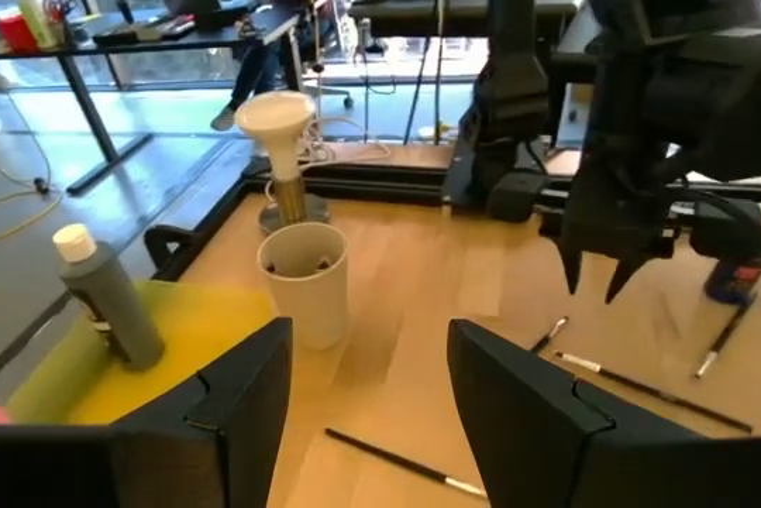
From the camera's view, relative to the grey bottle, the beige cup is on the right.
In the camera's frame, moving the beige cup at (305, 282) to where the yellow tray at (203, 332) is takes 11.5 cm to the left, 5.9 cm down and 10.5 cm forward.
